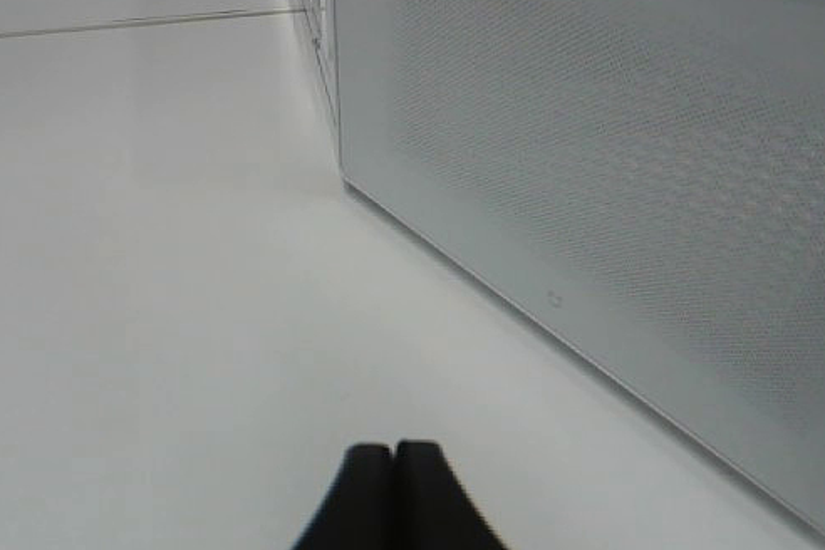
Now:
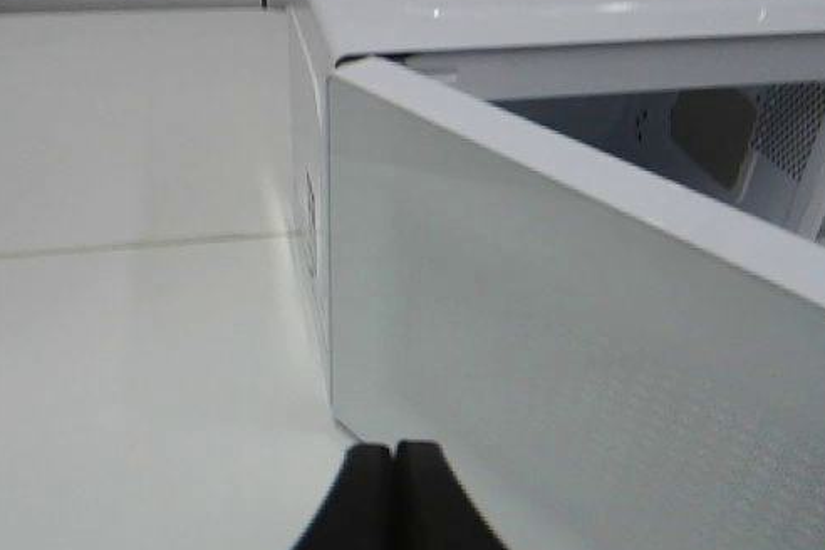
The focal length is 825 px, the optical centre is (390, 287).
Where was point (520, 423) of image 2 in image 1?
[530, 153]
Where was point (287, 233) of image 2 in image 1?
[290, 8]
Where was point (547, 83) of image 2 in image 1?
out of view
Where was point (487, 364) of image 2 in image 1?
[497, 93]
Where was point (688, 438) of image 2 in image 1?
[700, 137]
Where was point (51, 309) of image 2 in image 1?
[52, 84]
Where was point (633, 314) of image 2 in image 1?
[650, 5]
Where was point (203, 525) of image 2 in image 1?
[219, 278]
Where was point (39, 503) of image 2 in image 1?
[58, 259]
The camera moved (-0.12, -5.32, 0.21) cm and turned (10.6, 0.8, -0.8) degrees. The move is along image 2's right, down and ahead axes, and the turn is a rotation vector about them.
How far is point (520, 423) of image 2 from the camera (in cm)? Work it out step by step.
In image 1: (530, 153)
Lens distortion: small
With the camera's turn undone = (530, 153) rotated by (-10.6, -0.8, 0.8) degrees = (517, 309)
Parallax in y = 309 - 423 = -114 px
Pixels from centre = 309 - 287 = 22 px
Depth = (focal length * move down - pixels from centre * move ahead) / parallax = (825 * (-5.32) - 22 * 0.21) / (-114) = (-4389 - 4.62) / (-114) = -4393.62 / (-114) = 38.5 cm
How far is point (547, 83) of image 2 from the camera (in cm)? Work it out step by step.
In image 1: out of view, so can't triangulate
Depth by eye: about 42.3 cm
